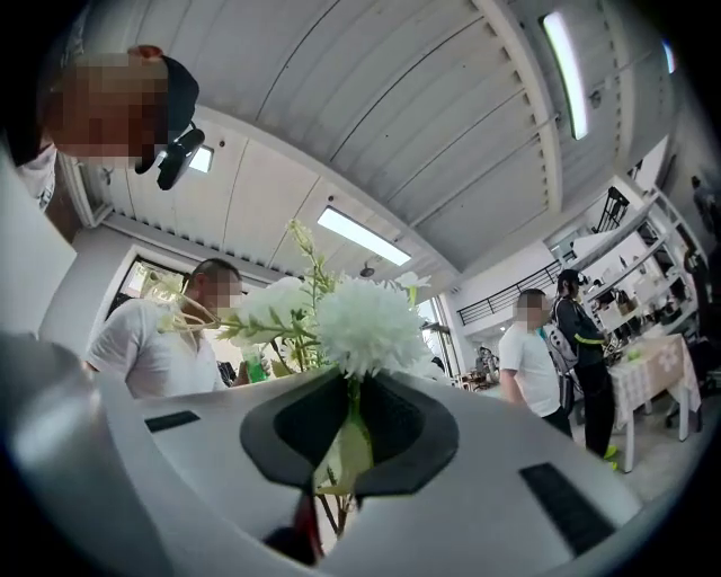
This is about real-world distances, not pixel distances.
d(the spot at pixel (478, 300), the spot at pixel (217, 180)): 9.26 metres
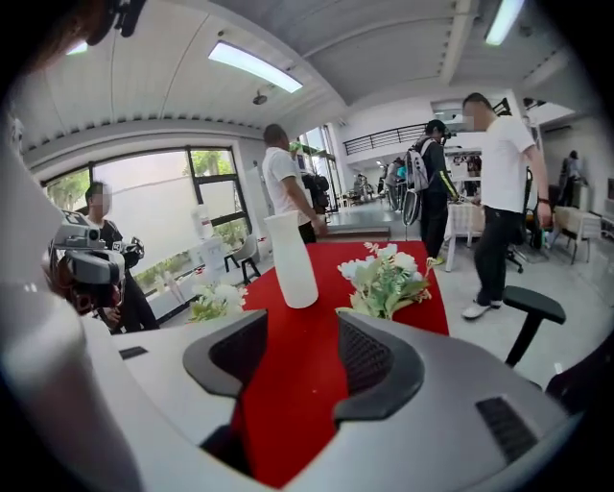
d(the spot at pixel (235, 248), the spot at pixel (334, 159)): 6.52 metres
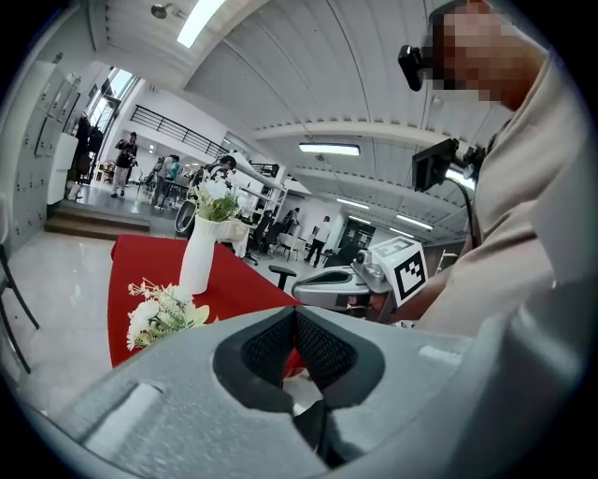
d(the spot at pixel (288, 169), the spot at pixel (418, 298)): 4.90 metres
